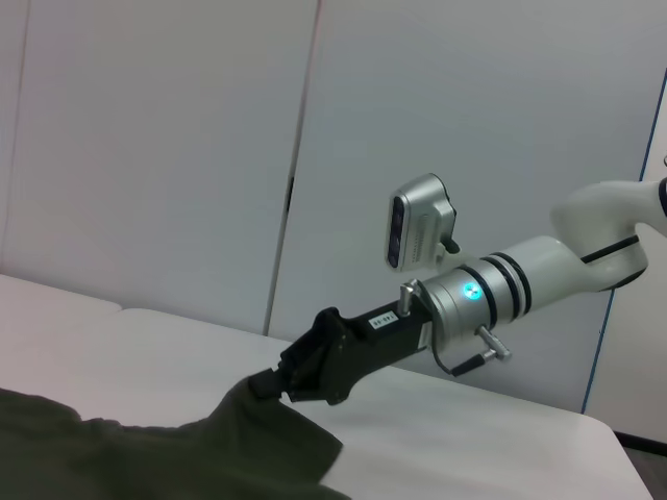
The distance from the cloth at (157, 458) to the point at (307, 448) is 4.8 in.
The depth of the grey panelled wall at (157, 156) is 32.3 in.
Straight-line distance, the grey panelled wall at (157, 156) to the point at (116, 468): 19.7 in.
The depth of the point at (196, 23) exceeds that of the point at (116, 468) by 15.2 in.
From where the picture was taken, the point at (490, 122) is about 28.8 in away.
